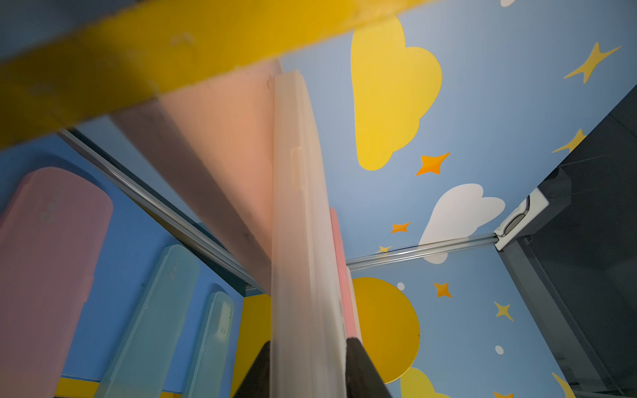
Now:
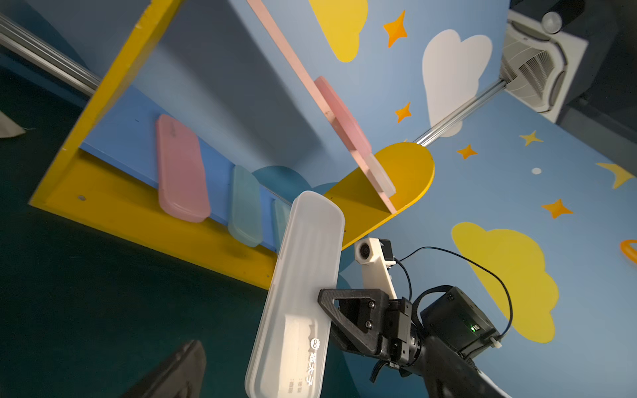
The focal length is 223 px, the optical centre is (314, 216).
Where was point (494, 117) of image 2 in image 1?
[477, 268]
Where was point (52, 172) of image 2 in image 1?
out of view
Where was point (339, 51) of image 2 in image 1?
[363, 158]
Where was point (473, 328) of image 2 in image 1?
out of view
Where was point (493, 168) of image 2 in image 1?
[462, 324]
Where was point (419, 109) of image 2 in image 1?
[415, 230]
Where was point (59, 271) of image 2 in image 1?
out of view
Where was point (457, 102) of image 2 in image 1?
[450, 236]
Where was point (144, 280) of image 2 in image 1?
out of view
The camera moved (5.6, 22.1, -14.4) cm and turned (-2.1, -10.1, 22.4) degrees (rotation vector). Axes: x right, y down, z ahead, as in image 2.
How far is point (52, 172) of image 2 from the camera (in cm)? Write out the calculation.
Match in image 1: out of view, so can't triangulate
Estimated depth ≈ 29.4 cm
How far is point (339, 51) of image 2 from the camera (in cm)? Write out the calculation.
Match in image 1: (363, 158)
Lens distortion: small, but non-square pixels can throw off triangulation
Estimated depth ≈ 55.8 cm
